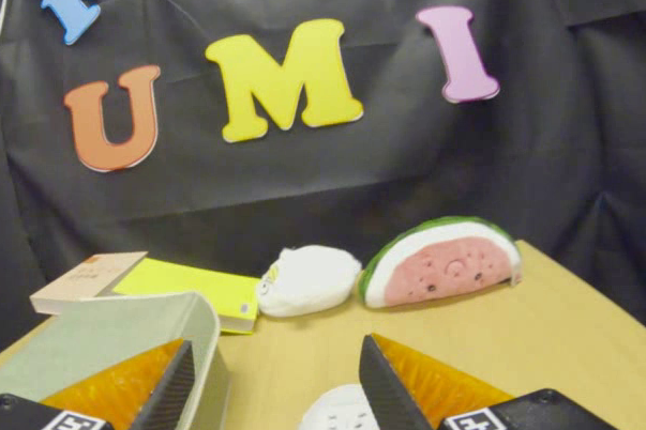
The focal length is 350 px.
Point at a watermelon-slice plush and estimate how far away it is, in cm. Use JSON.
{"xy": [441, 262], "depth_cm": 51.2}
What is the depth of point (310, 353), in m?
0.459
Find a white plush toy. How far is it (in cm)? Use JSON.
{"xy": [309, 279], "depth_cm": 55.8}
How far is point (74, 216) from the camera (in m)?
0.886
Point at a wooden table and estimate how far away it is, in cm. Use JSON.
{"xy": [546, 340], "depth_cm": 32.5}
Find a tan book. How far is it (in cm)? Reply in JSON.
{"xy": [87, 279], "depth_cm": 59.0}
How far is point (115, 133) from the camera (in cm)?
85.2
